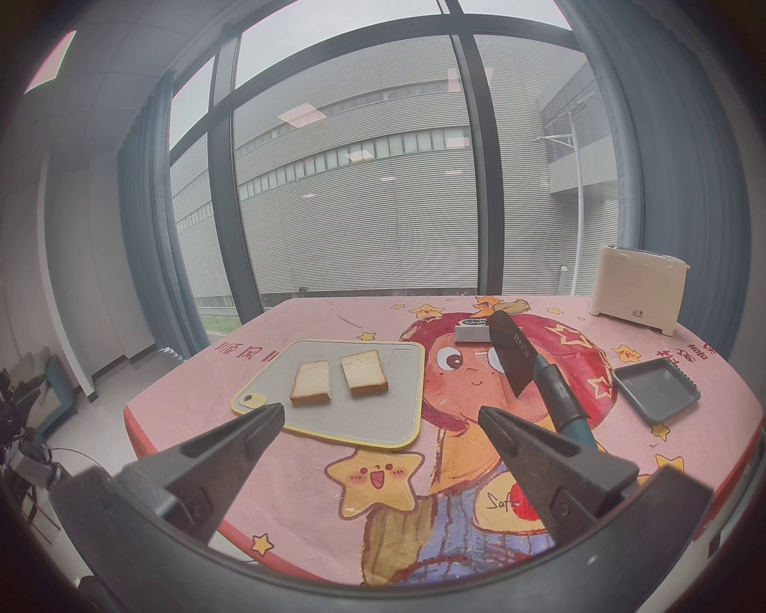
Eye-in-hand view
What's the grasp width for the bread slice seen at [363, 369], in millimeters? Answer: 49 mm.
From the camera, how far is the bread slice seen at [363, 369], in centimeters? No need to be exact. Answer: 28 cm.
